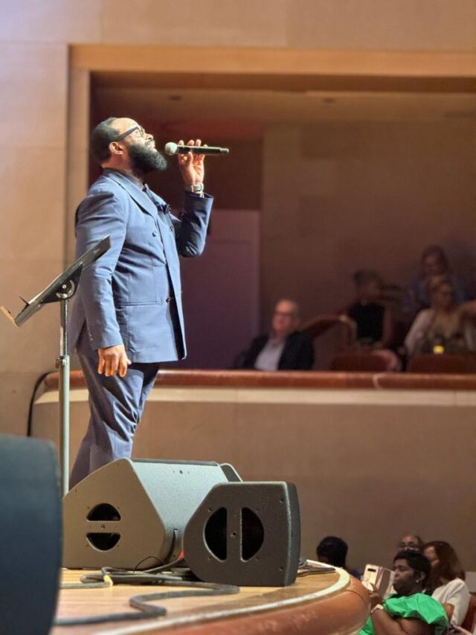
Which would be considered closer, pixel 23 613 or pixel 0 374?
pixel 23 613

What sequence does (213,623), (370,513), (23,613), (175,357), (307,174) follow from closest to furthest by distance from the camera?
1. (23,613)
2. (213,623)
3. (175,357)
4. (370,513)
5. (307,174)

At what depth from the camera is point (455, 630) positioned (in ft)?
28.5

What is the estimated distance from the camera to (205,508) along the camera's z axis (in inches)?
217

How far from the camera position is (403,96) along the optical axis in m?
16.2

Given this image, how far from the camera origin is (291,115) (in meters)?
18.3

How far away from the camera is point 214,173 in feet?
66.6

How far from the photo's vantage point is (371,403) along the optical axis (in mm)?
11704

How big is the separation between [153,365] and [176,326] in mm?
155

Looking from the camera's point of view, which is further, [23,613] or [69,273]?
[69,273]

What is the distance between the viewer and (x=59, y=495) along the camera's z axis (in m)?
3.74

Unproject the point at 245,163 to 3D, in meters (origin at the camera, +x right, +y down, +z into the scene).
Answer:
(0.06, -1.33, 20.24)

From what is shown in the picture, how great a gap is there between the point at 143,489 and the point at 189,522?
0.33m

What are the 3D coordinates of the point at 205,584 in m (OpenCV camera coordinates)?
(-0.07, 0.61, 5.31)

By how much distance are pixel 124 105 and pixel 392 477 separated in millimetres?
4695

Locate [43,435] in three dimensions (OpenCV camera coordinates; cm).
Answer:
(-100, 61, 1195)

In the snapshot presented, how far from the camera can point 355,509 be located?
1160cm

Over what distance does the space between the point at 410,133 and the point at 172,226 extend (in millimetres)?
12118

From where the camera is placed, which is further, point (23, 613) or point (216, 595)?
point (216, 595)

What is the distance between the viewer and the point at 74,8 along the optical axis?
12.8 m

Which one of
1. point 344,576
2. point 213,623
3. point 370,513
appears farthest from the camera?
point 370,513

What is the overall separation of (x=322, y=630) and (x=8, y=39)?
835 centimetres

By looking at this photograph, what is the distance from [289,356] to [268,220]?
657 centimetres
